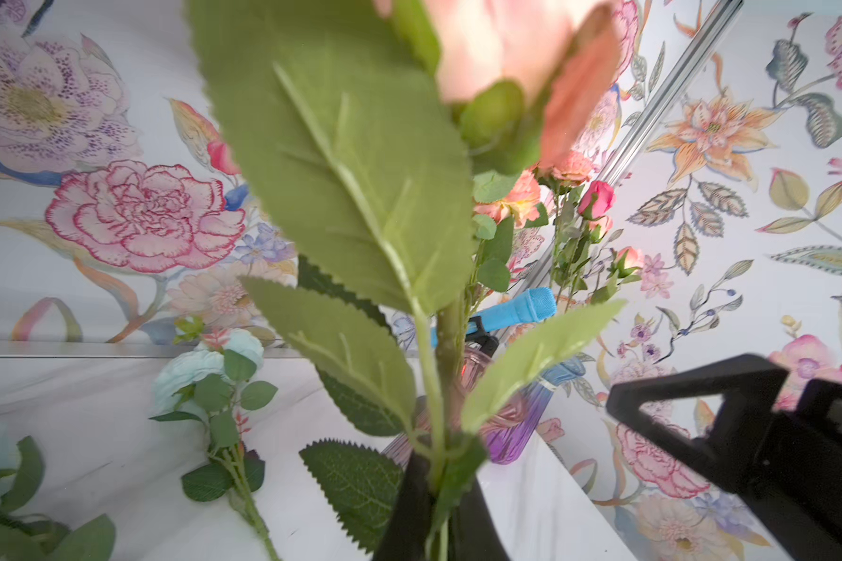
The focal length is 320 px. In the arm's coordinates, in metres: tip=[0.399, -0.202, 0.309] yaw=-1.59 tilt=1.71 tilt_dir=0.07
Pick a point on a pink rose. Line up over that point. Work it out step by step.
Pink rose: pixel (148, 218)
Where the gripper would land: (441, 455)
Error right in the picture ≈ -0.288 m
Error up in the picture ≈ 0.272 m
Picture right, in the arm's axes = (cos(yaw), sin(yaw)) = (cos(-1.59), sin(-1.59)) = (-0.019, -1.000)
Picture up, in the arm's axes = (-sin(yaw), cos(yaw)) = (1.000, -0.019)
Move = error right · picture right + error up · picture up = -0.288 · (-0.019, -1.000) + 0.272 · (1.000, -0.019) = (0.277, 0.283) m
New position = tip + move = (0.399, -0.202) + (0.277, 0.283) = (0.676, 0.081) m
Distance to move = √(0.277² + 0.283²) = 0.396 m
Lined up already (within 0.02 m)? 0.396 ≥ 0.02, so no
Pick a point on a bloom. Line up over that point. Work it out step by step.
Bloom: pixel (85, 101)
Where the gripper would land: (441, 455)
Error right in the picture ≈ -0.335 m
Error up in the picture ≈ 0.232 m
Picture right, in the arm's axes = (cos(yaw), sin(yaw)) = (cos(-1.59), sin(-1.59)) = (-0.019, -1.000)
Picture up, in the arm's axes = (-sin(yaw), cos(yaw)) = (1.000, -0.019)
Move = error right · picture right + error up · picture up = -0.335 · (-0.019, -1.000) + 0.232 · (1.000, -0.019) = (0.238, 0.331) m
New position = tip + move = (0.399, -0.202) + (0.238, 0.331) = (0.637, 0.129) m
Distance to move = √(0.238² + 0.331²) = 0.408 m
Lined up already (within 0.02 m)? 0.408 ≥ 0.02, so no
